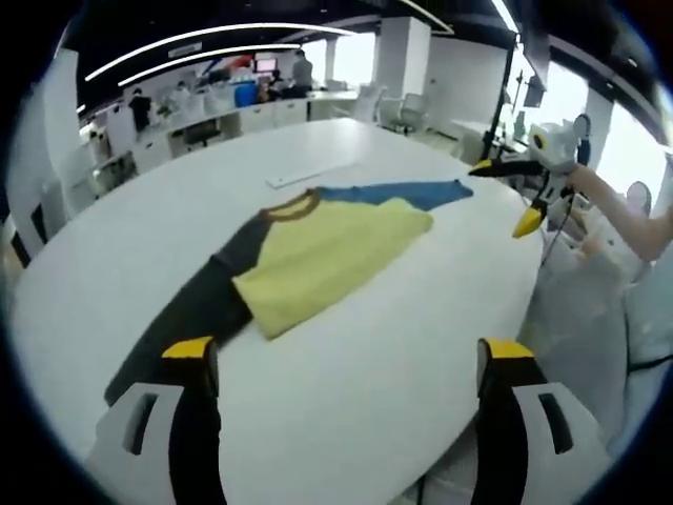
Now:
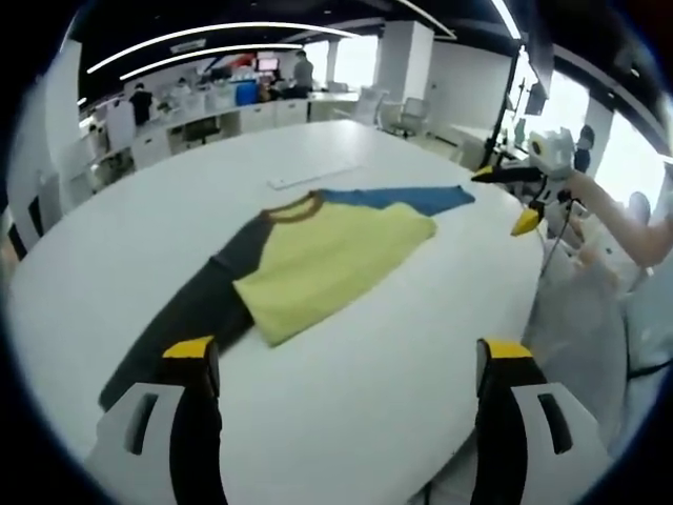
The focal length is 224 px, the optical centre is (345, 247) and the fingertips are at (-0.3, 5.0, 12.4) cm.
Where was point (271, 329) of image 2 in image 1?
[269, 323]
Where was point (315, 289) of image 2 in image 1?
[313, 284]
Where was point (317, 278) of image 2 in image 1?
[313, 273]
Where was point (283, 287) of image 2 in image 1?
[281, 283]
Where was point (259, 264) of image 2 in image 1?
[257, 261]
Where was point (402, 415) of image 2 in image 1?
[398, 407]
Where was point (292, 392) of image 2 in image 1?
[289, 384]
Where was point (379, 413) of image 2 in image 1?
[375, 406]
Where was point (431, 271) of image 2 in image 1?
[428, 265]
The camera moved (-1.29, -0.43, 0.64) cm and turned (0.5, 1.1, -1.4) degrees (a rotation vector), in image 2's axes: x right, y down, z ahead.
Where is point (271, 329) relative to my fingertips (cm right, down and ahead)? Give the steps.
Match in image 1: (269, 323)
Lens distortion: small
Without the rotation = (269, 323) rotated by (-0.5, -1.1, 1.4) degrees = (262, 324)
Disparity in x = 262 - 271 = -9 px, too small to triangulate
Estimated depth ≈ 24.4 cm
Right of the camera ≈ -8.7 cm
Down from the camera ≈ 9.9 cm
From the fingertips = (right, down, depth) - fingertips = (-8.7, 9.9, 24.4) - (-0.3, 5.0, 12.4) = (-8.4, 4.9, 12.0) cm
Would closing now pinch that exact spot? no
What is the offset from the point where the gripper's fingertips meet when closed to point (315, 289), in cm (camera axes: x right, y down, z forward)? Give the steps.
Match in image 1: (313, 284)
Lens distortion: small
Without the rotation = (313, 284) rotated by (-0.5, -1.1, 1.4) degrees = (308, 285)
Disparity in x = 308 - 315 = -7 px, too small to triangulate
Estimated depth ≈ 30.2 cm
Right of the camera = (x - centre x) * depth / focal length = (315 - 345) * 30.2 / 224 = -4.0 cm
Down from the camera = (y - centre y) * depth / focal length = (289 - 247) * 30.2 / 224 = 5.7 cm
From the fingertips = (right, down, depth) - fingertips = (-4.0, 5.7, 30.2) - (-0.3, 5.0, 12.4) = (-3.7, 0.7, 17.8) cm
Would closing now pinch that exact spot? no
